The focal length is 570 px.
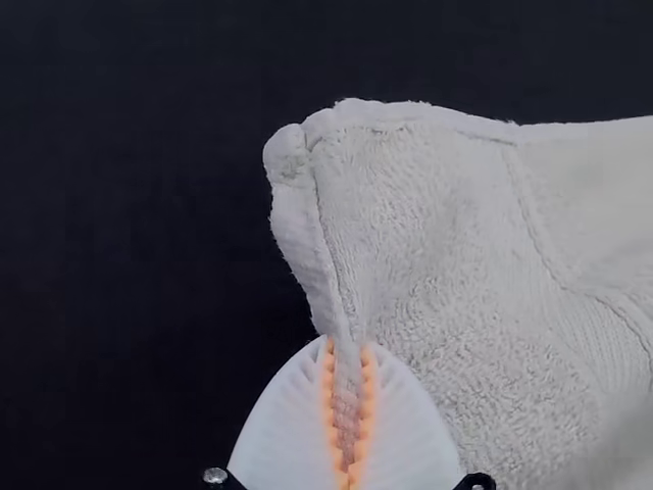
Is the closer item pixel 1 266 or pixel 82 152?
pixel 1 266

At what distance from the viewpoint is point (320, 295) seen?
132 mm

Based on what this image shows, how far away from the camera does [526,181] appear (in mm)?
160

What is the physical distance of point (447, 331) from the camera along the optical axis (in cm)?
14.1

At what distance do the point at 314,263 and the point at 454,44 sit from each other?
5.87 inches

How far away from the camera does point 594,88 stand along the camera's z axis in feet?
0.795

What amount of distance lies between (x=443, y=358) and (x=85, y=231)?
4.82 inches

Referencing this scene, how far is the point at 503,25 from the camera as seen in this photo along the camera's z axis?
0.246 m

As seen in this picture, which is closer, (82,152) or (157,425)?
(157,425)

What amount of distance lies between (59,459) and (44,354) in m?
0.035

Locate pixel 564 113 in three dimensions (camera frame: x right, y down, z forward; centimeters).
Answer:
(9.6, -6.4, 23.0)

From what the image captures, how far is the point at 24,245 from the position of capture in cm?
16.4

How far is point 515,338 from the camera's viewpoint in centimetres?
14.3

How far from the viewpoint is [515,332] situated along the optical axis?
144 millimetres

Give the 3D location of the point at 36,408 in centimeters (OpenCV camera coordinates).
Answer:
(-10.1, 4.9, 14.6)

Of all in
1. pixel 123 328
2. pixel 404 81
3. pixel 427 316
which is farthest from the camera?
pixel 404 81

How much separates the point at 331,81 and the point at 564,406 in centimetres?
14.7

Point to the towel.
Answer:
(439,225)
